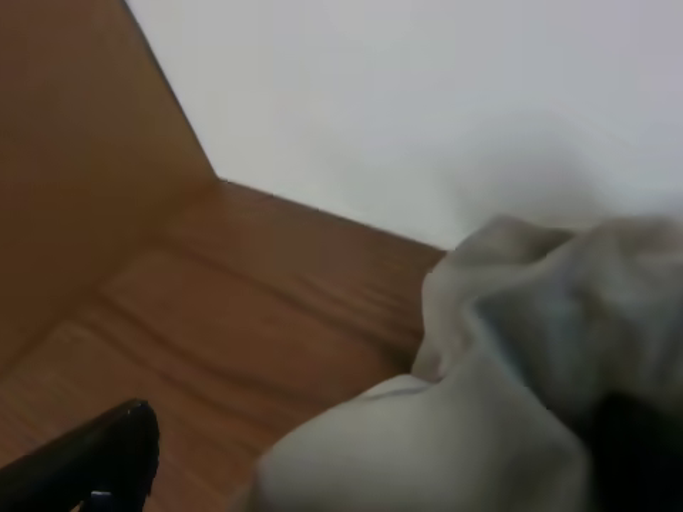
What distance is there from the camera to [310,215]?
36.1 cm

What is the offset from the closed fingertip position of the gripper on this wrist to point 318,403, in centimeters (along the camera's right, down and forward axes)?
(-1.8, 4.9, 16.5)

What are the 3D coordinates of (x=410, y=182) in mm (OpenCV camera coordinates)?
(42, -44, 278)

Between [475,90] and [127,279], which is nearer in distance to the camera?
[475,90]

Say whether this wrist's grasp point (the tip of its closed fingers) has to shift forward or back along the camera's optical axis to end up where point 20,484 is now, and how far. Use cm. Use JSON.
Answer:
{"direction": "back", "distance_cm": 2.7}

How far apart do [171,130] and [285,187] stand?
0.092 metres

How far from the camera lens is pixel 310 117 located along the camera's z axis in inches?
11.24

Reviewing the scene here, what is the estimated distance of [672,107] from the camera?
0.547 feet

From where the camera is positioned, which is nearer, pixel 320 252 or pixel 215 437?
pixel 215 437

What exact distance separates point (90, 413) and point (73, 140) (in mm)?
169

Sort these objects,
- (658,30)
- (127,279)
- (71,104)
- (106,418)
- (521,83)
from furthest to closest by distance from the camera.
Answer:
(127,279)
(71,104)
(521,83)
(658,30)
(106,418)

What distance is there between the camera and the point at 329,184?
0.324 metres

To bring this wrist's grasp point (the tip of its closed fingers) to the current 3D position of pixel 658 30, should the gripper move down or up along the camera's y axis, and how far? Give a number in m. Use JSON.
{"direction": "up", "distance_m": 0.113}

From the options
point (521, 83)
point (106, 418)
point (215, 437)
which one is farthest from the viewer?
point (215, 437)

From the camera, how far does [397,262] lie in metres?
0.312

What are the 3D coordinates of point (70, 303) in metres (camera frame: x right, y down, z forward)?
(-0.189, 0.033, 0.332)

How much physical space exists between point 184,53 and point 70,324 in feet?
0.665

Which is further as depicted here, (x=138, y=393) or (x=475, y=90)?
(x=138, y=393)

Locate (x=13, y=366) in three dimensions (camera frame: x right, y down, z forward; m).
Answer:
(-0.217, 0.073, 0.316)

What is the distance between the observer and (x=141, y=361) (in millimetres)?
306

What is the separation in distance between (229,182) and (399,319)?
19.9 cm

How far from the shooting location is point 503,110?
20.8 cm

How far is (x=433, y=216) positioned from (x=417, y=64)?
0.324 feet

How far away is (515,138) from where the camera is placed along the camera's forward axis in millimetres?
215

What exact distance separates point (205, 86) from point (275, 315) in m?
0.160

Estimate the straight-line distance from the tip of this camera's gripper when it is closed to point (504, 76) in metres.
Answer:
0.165

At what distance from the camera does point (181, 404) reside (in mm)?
278
